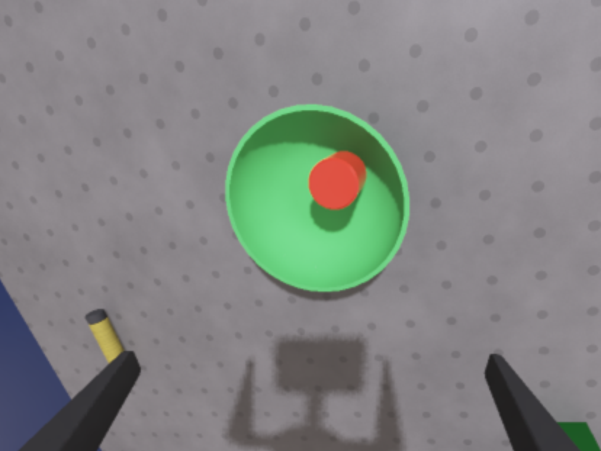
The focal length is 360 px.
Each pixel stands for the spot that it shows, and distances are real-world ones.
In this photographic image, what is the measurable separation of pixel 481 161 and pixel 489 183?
0.052 ft

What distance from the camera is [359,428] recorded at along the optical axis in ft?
1.087

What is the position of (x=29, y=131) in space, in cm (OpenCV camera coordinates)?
(-22.6, -7.8, 33.8)

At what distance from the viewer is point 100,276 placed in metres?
0.369

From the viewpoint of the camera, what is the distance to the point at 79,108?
1.033 ft

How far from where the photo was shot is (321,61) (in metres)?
0.244

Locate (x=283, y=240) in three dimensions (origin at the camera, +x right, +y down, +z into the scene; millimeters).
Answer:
(-11, 12, 279)

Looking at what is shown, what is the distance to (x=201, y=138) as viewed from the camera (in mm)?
289

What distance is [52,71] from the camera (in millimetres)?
312

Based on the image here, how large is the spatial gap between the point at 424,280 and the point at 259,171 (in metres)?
0.147

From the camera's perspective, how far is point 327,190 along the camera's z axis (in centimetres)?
22.5

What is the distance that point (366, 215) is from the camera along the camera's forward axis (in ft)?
0.857
